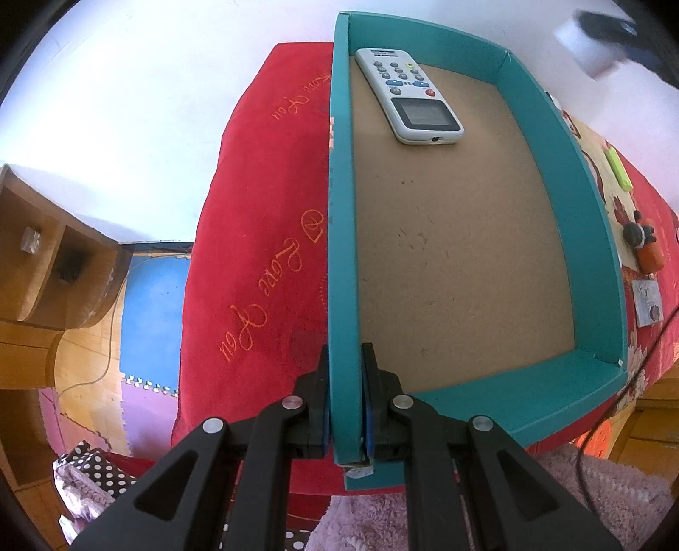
Which is further into the scene, the spot at column 336, row 383 or the spot at column 415, row 328?
The spot at column 415, row 328.
Looking at this photo, is the spot at column 346, row 140 farther from the camera than the spot at column 267, row 305? Write 1 for yes and 0 for no.
0
Let me know the depth of the spot at column 224, row 209. [cm] No need to be exact. Say it as you would aloud.
Fifteen centimetres.
Length of the straight line joining the spot at column 415, row 328 and the spot at column 267, row 305 in cm? No need to be exact. Say it as you would aloud.
Eight centimetres.
What depth would a depth sensor at the camera report for the spot at column 518, row 366 in cm? No need to be exact. Say it as you would aloud.
Fourteen centimetres.
i need the depth for the spot at column 300, row 466
[cm] No need to be exact. Say it as you would aloud.
Twelve centimetres.
